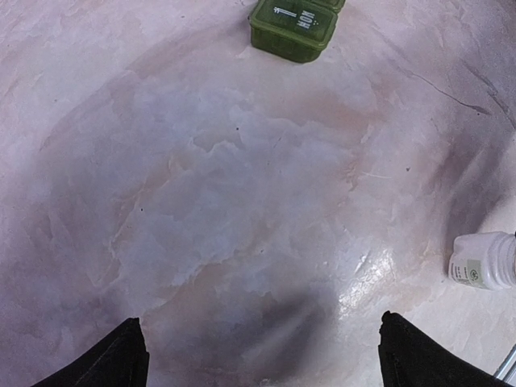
Lateral shift needed to align the end effector with the white bottle (meters)?
Answer:
0.101 to the right
From the gripper's perspective, how far above or below its aim is the white bottle (meters)?
Answer:
0.015 up
Estimate depth: the white bottle. (Unit: meters)
Answer:
0.100
